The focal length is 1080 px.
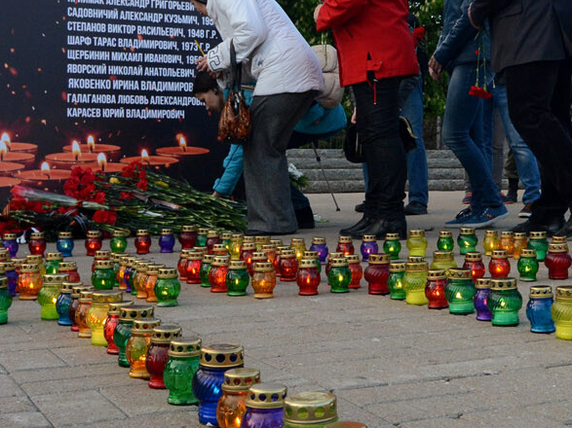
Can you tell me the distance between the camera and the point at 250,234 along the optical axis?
7.37 meters

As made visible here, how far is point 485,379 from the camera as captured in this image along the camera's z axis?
3.00 metres

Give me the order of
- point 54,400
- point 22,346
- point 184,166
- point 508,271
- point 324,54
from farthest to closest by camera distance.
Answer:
point 184,166 > point 324,54 > point 508,271 > point 22,346 > point 54,400

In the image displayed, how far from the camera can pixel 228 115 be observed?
723cm

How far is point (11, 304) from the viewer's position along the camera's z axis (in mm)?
4619

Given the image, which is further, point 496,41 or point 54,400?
point 496,41

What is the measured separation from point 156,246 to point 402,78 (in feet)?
6.89

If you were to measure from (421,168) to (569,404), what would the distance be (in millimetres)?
6736

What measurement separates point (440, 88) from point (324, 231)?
2957 centimetres

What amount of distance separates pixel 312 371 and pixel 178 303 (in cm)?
163

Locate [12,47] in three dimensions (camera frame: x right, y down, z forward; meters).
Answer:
(-2.23, -1.38, 9.14)

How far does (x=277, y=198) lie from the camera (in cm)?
745

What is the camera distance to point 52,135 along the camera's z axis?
365 inches

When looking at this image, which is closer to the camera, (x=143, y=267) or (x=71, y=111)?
(x=143, y=267)

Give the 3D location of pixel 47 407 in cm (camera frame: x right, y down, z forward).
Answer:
(-58, 47, 283)

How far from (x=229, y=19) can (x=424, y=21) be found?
90.0 feet

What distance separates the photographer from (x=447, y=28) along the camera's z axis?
818 centimetres

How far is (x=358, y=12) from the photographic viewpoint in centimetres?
702

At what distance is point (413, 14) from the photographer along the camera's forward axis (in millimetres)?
34041

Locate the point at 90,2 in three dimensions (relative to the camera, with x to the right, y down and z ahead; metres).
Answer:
(-1.66, -1.81, 9.37)

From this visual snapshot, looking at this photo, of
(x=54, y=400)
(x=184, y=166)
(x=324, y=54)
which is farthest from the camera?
(x=184, y=166)

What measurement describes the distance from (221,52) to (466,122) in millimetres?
1904

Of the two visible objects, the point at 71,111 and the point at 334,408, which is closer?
the point at 334,408
